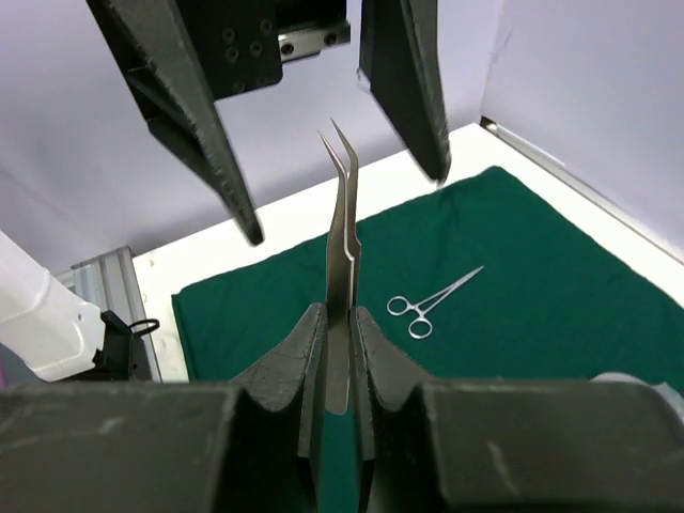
greater camera distance (pixel (x=564, y=167), pixel (x=410, y=266)): Pixel (x=564, y=167).
camera depth of pixel (x=607, y=41): 59.4 centimetres.
pixel (x=154, y=124) camera distance: 16.3 centimetres.
straight-line distance pixel (x=410, y=266) to pixel (x=609, y=43): 42.7 centimetres.
camera-to-pixel (x=331, y=199) distance: 73.0 centimetres.
